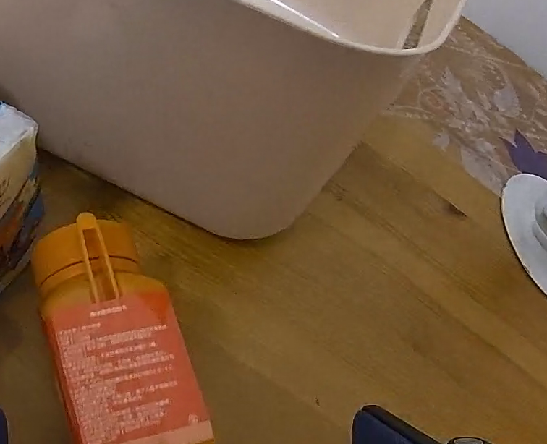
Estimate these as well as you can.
Query: Camera-to-spot at [217, 57] range? Round it. Don't use digits.
Result: Fifteen centimetres.
Query: For this image, determine the depth of the spot at [453, 40]. Round it. Don't use digits.
Result: Thirty-eight centimetres.
Query: Assess if the spot at [433, 422] is at a larger distance from the camera than the spot at [176, 96].
Result: Yes.
Query: distance from camera to the spot at [97, 61]? Round it. Don't use digits.
Result: Seventeen centimetres.
Query: I want to know how far the spot at [11, 342] is from the camera. Round it. Don't use digits.
Result: Eighteen centimetres.
